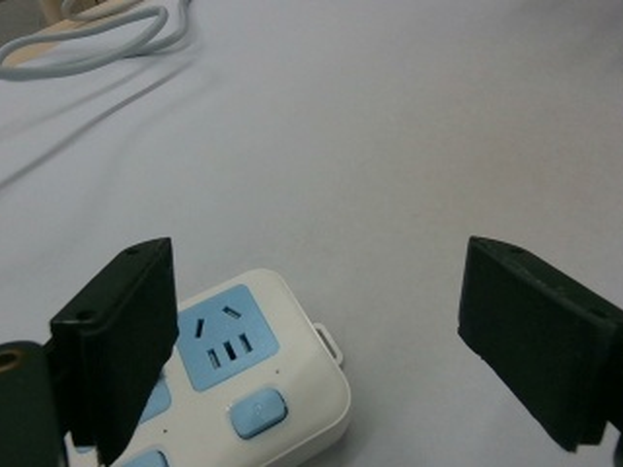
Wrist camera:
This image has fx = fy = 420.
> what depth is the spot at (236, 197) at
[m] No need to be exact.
0.25 metres or so.
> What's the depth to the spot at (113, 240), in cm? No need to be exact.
About 23 centimetres.
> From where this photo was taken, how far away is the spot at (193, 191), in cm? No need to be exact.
Looks like 26 centimetres.
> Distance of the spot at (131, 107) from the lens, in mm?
315 millimetres from the camera.
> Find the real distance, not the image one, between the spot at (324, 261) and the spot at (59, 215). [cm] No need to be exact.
Roughly 16 centimetres in a straight line.
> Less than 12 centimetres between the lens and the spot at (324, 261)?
no
